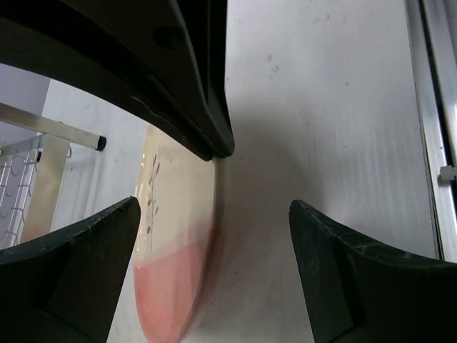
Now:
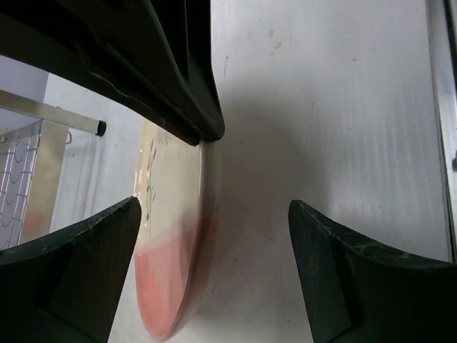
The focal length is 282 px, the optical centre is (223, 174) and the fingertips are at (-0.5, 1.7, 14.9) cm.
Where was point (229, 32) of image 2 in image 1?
[230, 56]
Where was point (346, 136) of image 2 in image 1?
[341, 153]
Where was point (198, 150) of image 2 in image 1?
[211, 165]
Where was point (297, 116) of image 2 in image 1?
[295, 133]
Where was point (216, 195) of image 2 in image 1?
[226, 207]
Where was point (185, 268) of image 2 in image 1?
[194, 275]
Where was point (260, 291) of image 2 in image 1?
[259, 302]
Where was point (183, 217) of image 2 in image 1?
[190, 228]
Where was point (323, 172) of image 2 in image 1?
[320, 186]
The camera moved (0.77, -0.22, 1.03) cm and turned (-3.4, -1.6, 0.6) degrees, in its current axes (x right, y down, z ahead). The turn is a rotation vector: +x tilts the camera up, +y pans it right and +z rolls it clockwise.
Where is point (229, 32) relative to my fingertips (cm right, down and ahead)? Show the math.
Match in image 1: (230, 56)
Lens distortion: small
With the camera's turn undone = (230, 56) rotated by (3.4, 1.6, -0.6) degrees = (237, 36)
Shift in x = 237 − 229 = 8 px, too small to triangulate
Depth by eye ≈ 27.1 cm
Right of the camera ≈ 0.6 cm
Down from the camera ≈ -13.8 cm
From the fingertips = (right, down, depth) − fingertips = (0.6, -13.8, 27.1) − (-0.5, 1.7, 14.9) = (1.1, -15.5, 12.2) cm
Would closing now pinch that exact spot? no
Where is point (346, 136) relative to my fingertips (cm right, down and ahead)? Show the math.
Match in image 1: (341, 153)
Lens distortion: small
With the camera's turn undone = (341, 153) rotated by (3.4, 1.6, -0.6) degrees = (351, 134)
Shift in x = 351 − 346 = 5 px, too small to triangulate
Depth by eye ≈ 18.1 cm
Right of the camera = (x − centre x) × depth ÷ focal length = (346 − 223) × 18.1 ÷ 282 = 7.9 cm
Down from the camera = (y − centre y) × depth ÷ focal length = (136 − 174) × 18.1 ÷ 282 = -2.4 cm
From the fingertips = (right, down, depth) − fingertips = (7.9, -2.4, 18.1) − (-0.5, 1.7, 14.9) = (8.4, -4.1, 3.2) cm
Would closing now pinch that exact spot? no
